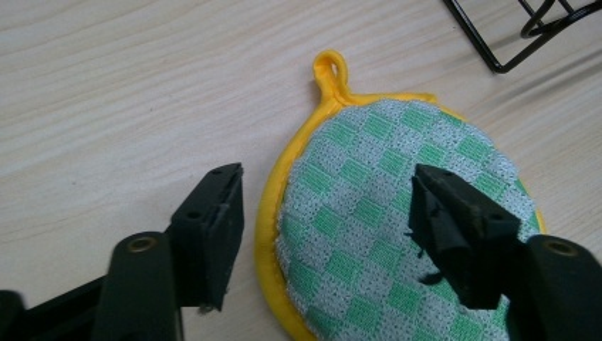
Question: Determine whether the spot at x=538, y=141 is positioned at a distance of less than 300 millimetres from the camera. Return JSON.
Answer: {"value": true}

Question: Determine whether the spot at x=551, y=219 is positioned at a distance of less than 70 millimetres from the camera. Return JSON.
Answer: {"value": false}

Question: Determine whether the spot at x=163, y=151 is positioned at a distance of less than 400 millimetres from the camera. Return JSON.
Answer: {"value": true}

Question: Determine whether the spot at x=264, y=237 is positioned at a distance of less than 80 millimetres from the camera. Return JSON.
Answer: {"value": false}

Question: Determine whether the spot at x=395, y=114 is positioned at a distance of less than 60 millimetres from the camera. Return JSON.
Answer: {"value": false}

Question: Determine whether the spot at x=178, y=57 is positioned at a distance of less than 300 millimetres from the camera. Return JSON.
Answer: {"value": true}

